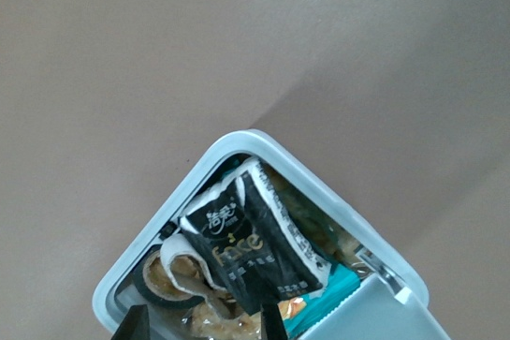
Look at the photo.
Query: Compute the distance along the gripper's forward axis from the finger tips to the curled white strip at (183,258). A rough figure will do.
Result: Approx. 4 cm
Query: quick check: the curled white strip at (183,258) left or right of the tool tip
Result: Left
